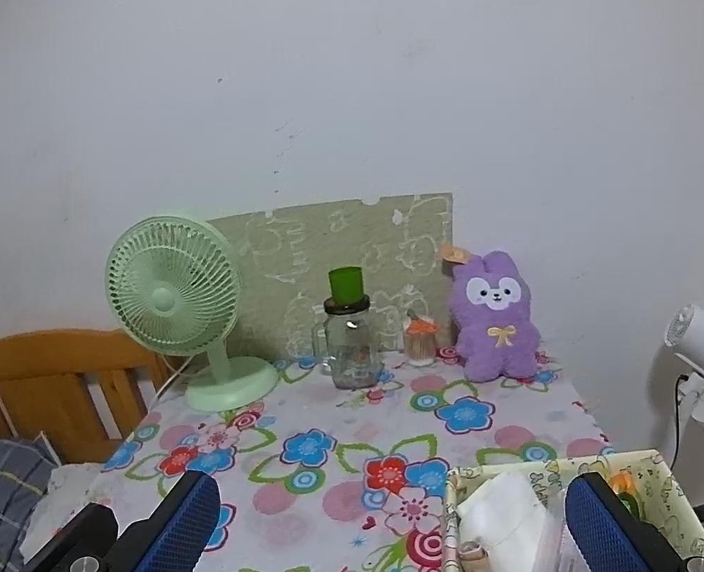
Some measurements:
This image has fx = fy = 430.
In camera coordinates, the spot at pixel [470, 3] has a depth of 62.1 centimeters.
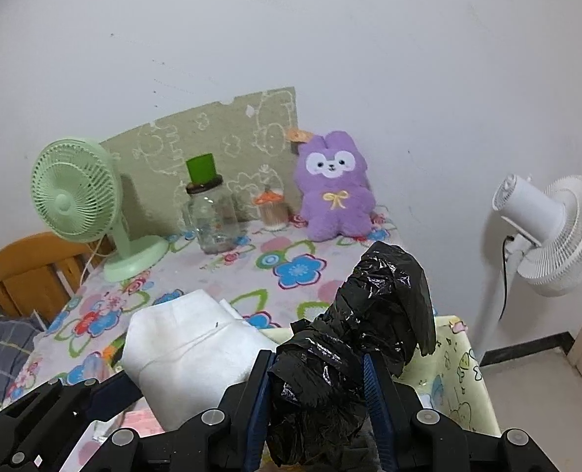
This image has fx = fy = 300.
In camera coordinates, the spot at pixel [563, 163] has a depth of 55.6 centimeters.
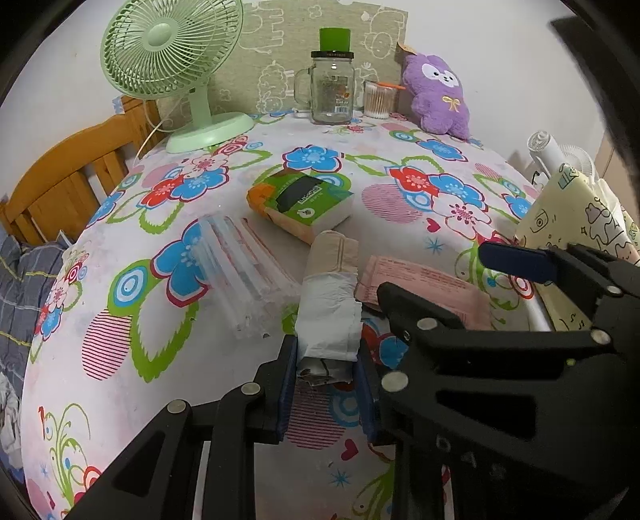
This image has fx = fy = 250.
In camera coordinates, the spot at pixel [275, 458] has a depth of 9.3 centimeters.
